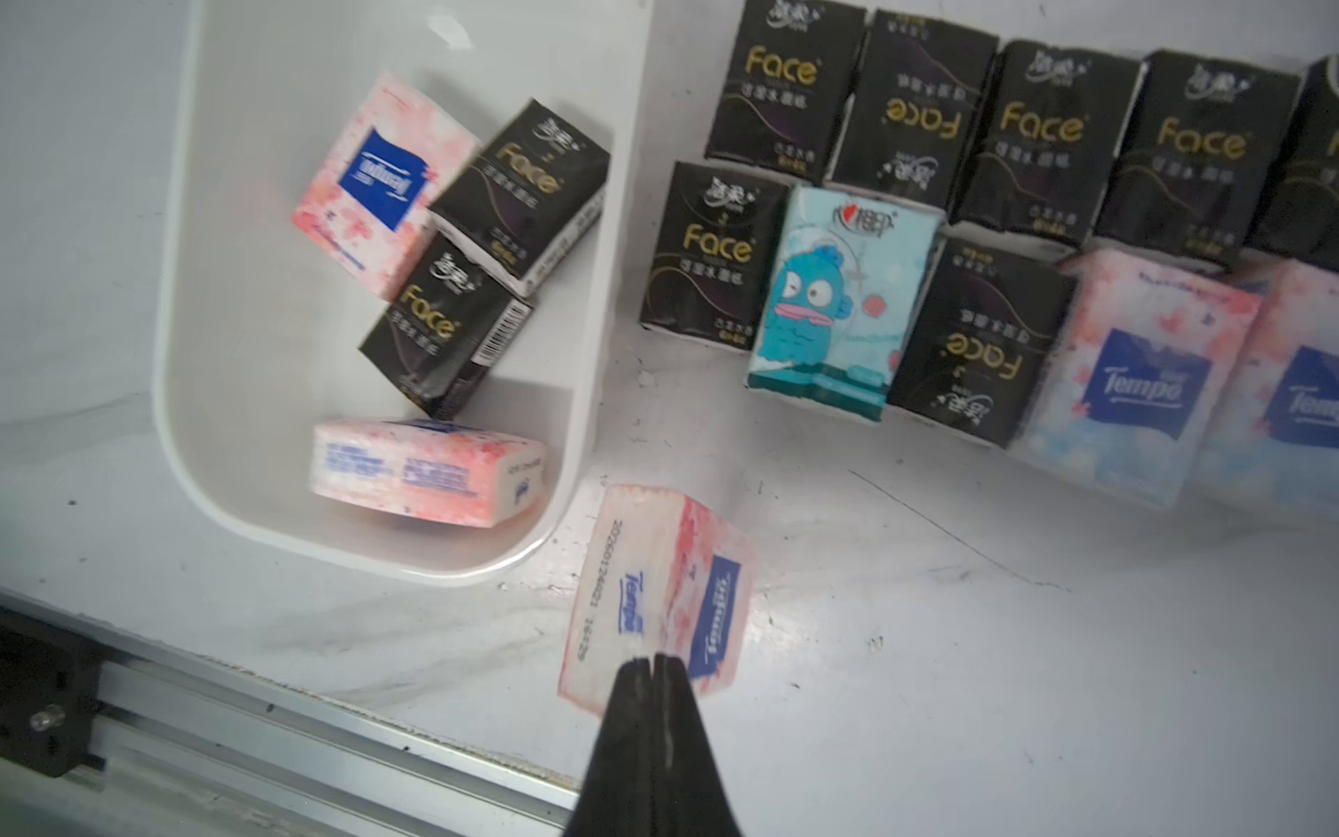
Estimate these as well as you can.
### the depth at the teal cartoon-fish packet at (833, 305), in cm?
approximately 17.2 cm

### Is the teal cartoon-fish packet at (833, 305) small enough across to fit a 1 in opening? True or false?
false

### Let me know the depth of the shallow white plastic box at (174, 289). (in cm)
approximately 17.5 cm

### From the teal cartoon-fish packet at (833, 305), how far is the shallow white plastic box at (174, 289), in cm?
approximately 24.6 cm

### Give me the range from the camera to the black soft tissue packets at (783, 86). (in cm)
approximately 18.0 cm

